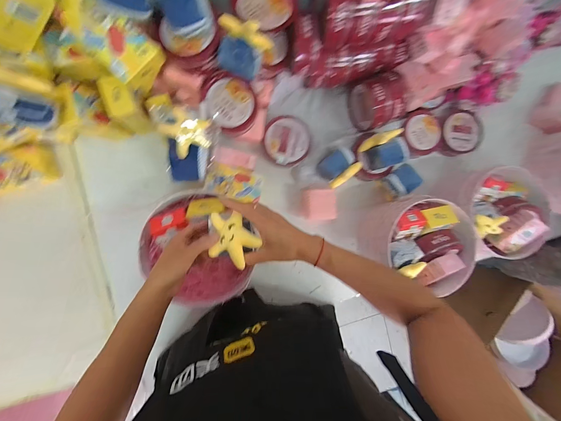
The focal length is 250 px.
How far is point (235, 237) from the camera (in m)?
0.388
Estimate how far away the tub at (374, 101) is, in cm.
61.4
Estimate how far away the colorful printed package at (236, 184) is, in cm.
56.9
